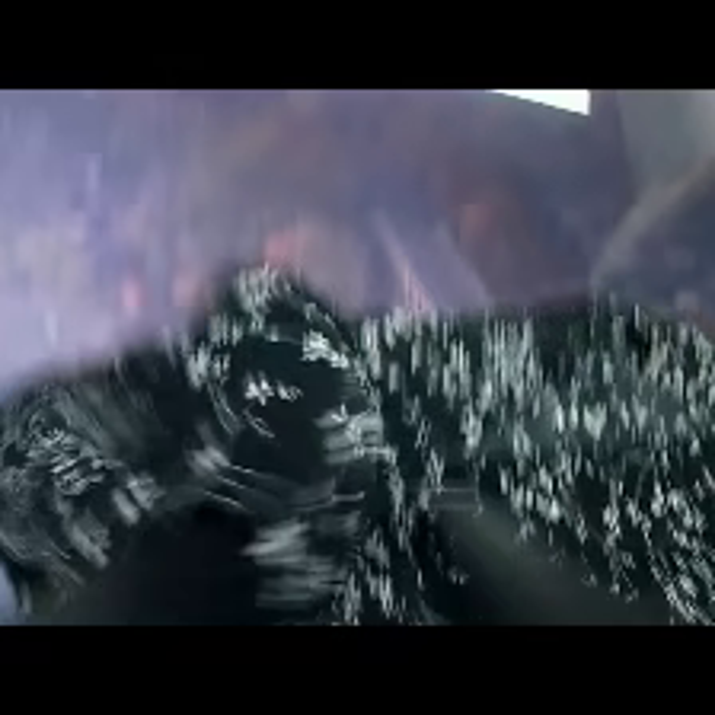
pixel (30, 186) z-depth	33 centimetres
